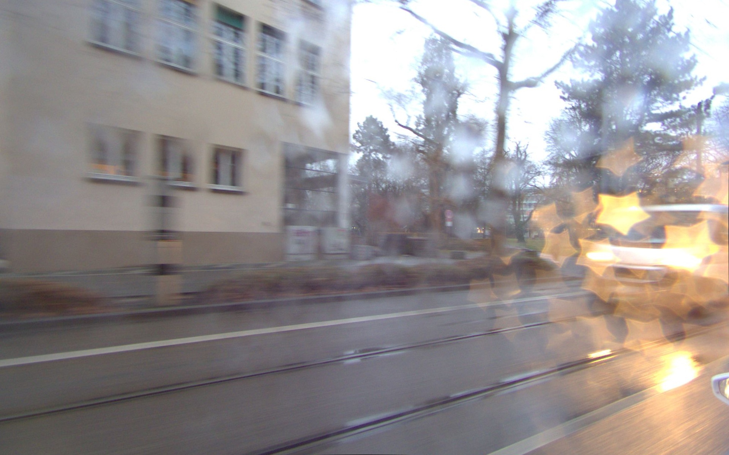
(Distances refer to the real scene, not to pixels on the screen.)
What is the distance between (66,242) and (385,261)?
8961 mm

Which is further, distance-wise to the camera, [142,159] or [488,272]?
[142,159]

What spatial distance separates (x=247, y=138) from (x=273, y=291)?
824 centimetres

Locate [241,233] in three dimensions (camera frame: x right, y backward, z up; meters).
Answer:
(-4.68, -13.93, -0.13)

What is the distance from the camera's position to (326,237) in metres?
16.2

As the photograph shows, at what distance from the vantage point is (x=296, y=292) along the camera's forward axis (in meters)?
7.96

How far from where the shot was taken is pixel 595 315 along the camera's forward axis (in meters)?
7.94

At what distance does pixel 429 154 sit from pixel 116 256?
961 inches

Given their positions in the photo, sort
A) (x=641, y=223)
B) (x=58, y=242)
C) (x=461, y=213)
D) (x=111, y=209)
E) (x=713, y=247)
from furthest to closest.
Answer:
(x=461, y=213) → (x=111, y=209) → (x=58, y=242) → (x=641, y=223) → (x=713, y=247)

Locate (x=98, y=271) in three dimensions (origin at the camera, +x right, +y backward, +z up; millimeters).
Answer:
(-7870, -10963, -1173)

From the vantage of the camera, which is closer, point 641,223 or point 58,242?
point 641,223

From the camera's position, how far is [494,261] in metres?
11.1

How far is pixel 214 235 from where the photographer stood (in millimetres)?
13282

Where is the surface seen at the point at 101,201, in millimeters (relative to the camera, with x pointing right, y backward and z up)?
(-7837, -11003, 811)

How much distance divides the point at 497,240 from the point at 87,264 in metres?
12.2

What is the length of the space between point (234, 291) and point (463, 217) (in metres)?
39.3

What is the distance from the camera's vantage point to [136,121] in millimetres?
11582

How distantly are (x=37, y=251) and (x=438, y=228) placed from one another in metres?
27.5

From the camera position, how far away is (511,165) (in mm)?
11396

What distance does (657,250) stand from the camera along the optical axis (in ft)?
24.8

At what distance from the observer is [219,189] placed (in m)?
13.3

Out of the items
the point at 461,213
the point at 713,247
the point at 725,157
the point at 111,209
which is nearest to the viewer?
the point at 713,247
